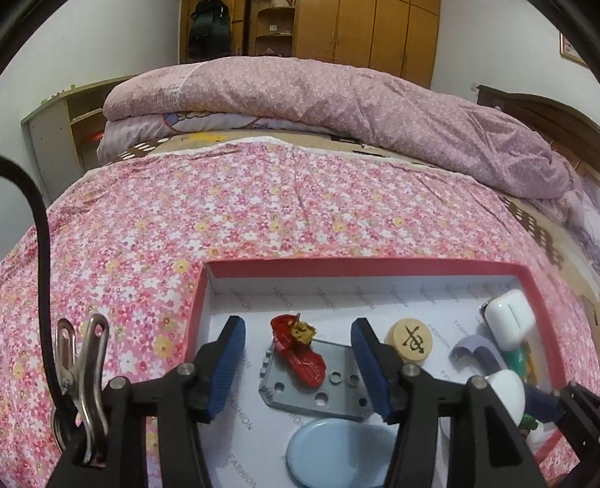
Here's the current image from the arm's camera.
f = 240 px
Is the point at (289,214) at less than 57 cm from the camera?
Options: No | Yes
Yes

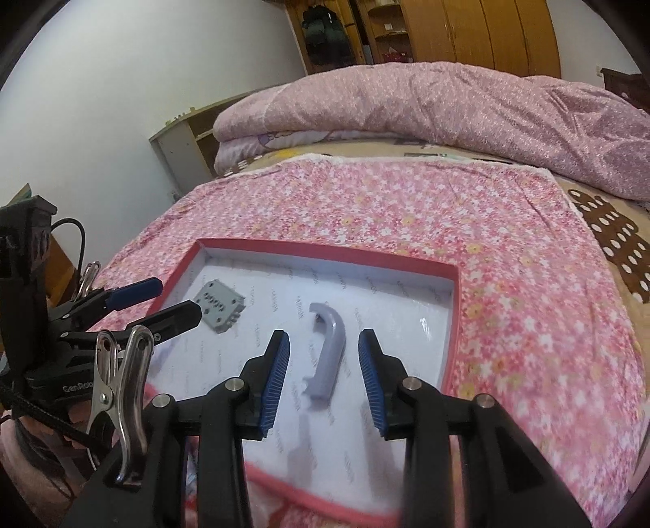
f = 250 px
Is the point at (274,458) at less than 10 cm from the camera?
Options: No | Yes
No

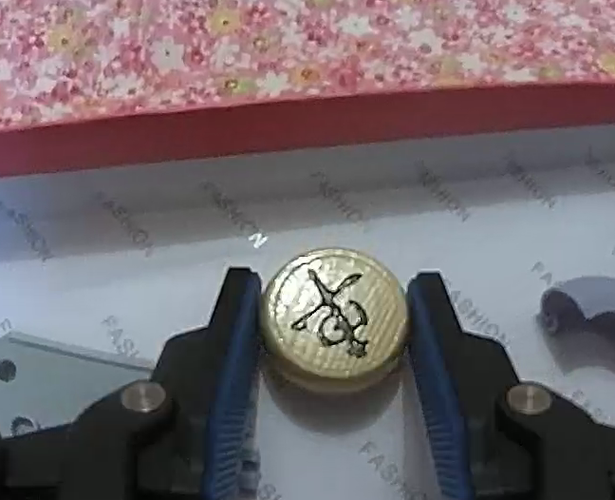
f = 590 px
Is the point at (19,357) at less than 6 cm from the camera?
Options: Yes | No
No

